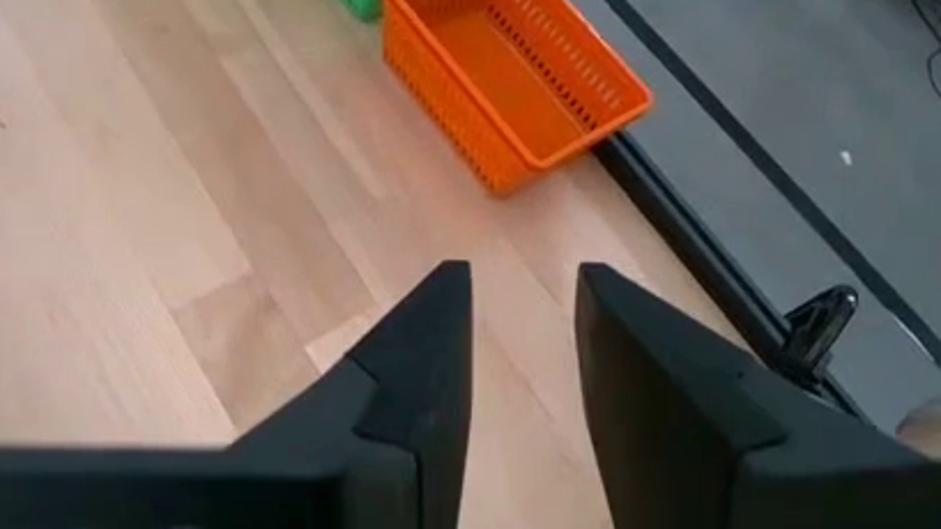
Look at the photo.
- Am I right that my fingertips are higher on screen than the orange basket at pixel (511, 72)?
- no
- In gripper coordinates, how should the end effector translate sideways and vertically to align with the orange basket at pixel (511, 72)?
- 30 millimetres right and 59 millimetres down
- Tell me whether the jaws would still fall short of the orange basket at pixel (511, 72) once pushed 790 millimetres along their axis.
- no
